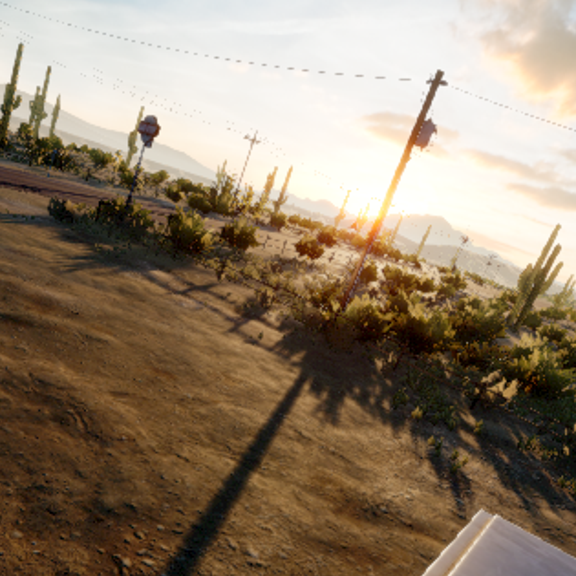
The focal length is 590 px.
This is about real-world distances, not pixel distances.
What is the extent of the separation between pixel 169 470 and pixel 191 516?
3.12ft

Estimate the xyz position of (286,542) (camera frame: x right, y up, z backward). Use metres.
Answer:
(-0.01, -2.99, -6.55)

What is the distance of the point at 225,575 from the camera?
5.46m

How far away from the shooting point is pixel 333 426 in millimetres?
11224

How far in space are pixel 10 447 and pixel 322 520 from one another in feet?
13.3

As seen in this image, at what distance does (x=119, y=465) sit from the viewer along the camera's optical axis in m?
6.72

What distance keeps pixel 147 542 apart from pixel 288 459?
3690 millimetres

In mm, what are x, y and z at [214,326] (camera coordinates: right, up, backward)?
(-1968, -1058, -15436)

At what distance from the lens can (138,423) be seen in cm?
806

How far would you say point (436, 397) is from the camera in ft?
52.5

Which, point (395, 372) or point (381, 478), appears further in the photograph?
point (395, 372)

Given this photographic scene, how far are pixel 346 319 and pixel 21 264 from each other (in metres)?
10.1

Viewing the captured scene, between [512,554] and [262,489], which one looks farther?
[262,489]

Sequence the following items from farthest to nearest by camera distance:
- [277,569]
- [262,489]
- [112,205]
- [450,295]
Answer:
[450,295], [112,205], [262,489], [277,569]

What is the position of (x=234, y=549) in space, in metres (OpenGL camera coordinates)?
(-0.56, -2.84, -5.97)

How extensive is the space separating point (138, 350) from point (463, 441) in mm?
7636

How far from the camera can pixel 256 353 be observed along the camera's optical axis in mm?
14215

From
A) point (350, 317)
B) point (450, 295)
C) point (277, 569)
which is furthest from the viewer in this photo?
point (450, 295)

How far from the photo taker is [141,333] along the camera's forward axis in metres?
12.4

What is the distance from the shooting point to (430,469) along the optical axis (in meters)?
10.9

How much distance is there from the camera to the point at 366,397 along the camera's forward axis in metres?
14.2

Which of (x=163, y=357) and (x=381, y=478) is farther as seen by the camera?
(x=163, y=357)

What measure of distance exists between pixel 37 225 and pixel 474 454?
15209 millimetres
